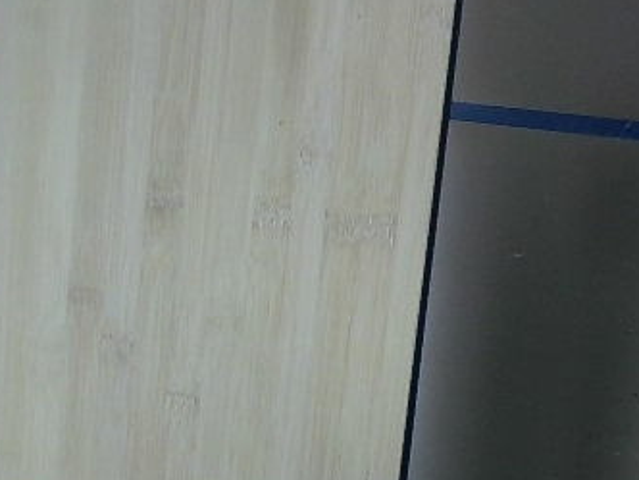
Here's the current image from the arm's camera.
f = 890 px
The picture puts the spot at x=224, y=139 at a depth of 48.6 cm.
The picture puts the spot at x=126, y=249 at a depth of 50.1 cm.
The picture puts the spot at x=337, y=455 at a depth of 49.9 cm.
The picture puts the spot at x=54, y=311 at a depth of 51.2 cm.
